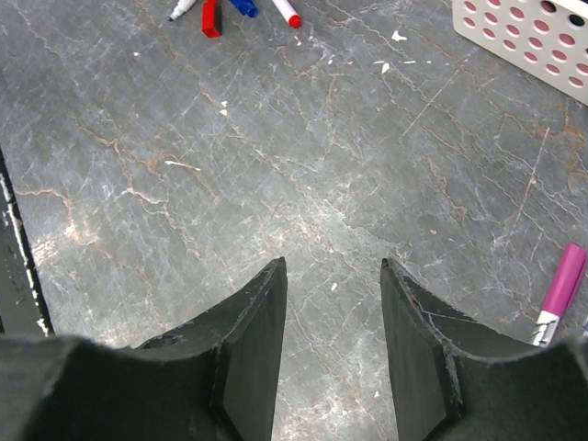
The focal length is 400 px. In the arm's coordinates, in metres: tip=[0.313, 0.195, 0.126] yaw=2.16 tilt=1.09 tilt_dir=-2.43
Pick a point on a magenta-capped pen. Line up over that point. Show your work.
Magenta-capped pen: pixel (568, 276)
Spot straight below the gripper: (375, 279)
Offset right in the picture ≈ 0.112 m
Offset up in the picture ≈ 0.001 m
Picture right, in the arm's axes = (cos(yaw), sin(yaw)) = (cos(2.16), sin(2.16)) = (-0.556, 0.831)
Picture up, in the arm's axes = (-sin(yaw), cos(yaw)) = (-0.831, -0.556)
Move = offset right * picture right + offset up * picture up = 0.112 * (-0.556, 0.831) + 0.001 * (-0.831, -0.556) = (-0.063, 0.093) m
New position = tip + move = (0.313, 0.195) + (-0.063, 0.093) = (0.250, 0.288) m
Length of the move = sqrt((-0.063)^2 + 0.093^2) = 0.112 m
Lined up already (within 0.02 m)? 0.112 >= 0.02, so no
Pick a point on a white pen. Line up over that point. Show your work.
White pen: pixel (295, 23)
Spot straight below the gripper: (375, 279)
Offset right in the picture ≈ -0.056 m
Offset up in the picture ≈ 0.194 m
Picture right, in the arm's axes = (cos(yaw), sin(yaw)) = (cos(2.16), sin(2.16)) = (-0.556, 0.831)
Picture up, in the arm's axes = (-sin(yaw), cos(yaw)) = (-0.831, -0.556)
Move = offset right * picture right + offset up * picture up = -0.056 * (-0.556, 0.831) + 0.194 * (-0.831, -0.556) = (-0.130, -0.154) m
New position = tip + move = (0.313, 0.195) + (-0.130, -0.154) = (0.183, 0.041) m
Length of the move = sqrt((-0.130)^2 + (-0.154)^2) = 0.202 m
Lined up already (within 0.02 m)? 0.202 >= 0.02, so no
